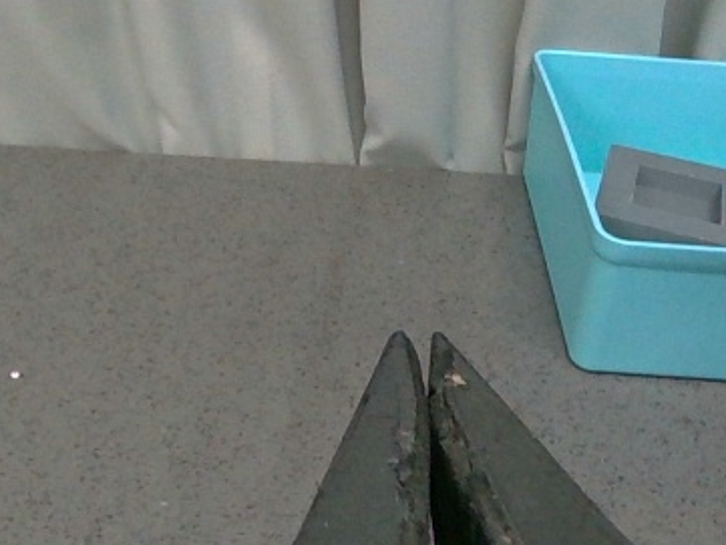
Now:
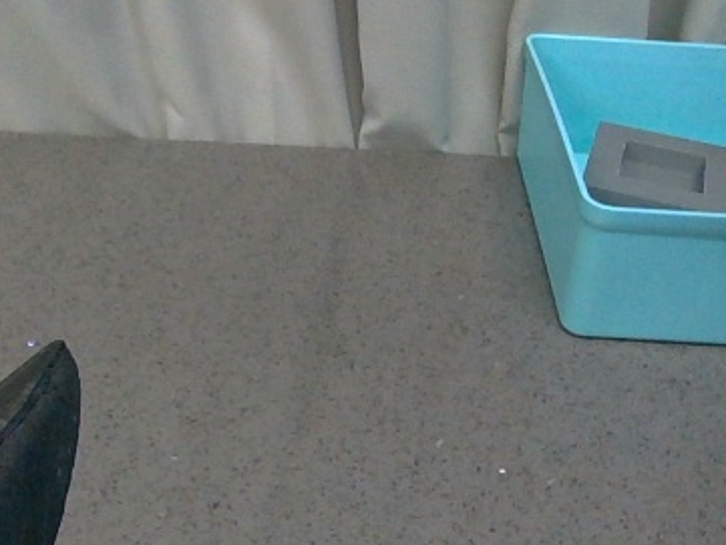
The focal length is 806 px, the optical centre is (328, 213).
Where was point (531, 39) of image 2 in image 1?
[540, 55]
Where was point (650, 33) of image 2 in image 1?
[663, 50]
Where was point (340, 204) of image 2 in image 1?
[340, 224]
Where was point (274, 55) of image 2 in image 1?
[273, 68]
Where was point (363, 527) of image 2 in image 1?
out of view
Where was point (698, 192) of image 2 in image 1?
[715, 222]
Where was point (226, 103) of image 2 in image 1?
[222, 117]
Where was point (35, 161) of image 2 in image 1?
[24, 176]
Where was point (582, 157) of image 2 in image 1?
[593, 181]
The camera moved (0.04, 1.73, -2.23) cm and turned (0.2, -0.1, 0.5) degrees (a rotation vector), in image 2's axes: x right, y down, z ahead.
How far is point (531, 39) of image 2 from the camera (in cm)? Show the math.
In image 1: (540, 55)
Lens distortion: small
Corrected for the turn = (540, 55) rotated by (-0.2, 0.1, -0.5) degrees = (540, 56)
Disparity in y = 56 − 39 = 17 px
Pixels from centre = 56 − 213 = -157 px
Depth = (focal length × move down − pixels from centre × move ahead) / disparity = (806 × 1.73 − (-157) × (-2.23)) / 17 = (1394.38 − 350.11) / 17 = 1044.27 / 17 = 61.4 cm
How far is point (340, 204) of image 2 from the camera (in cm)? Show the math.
In image 1: (340, 224)
Lens distortion: small
Corrected for the turn = (340, 224) rotated by (-0.2, 0.1, -0.5) degrees = (342, 227)
Disparity in y = 227 − 204 = 23 px
Pixels from centre = 227 − 213 = 14 px
Depth = (focal length × move down − pixels from centre × move ahead) / disparity = (806 × 1.73 − 14 × (-2.23)) / 23 = (1394.38 − (-31.22)) / 23 = 1425.6 / 23 = 62.0 cm
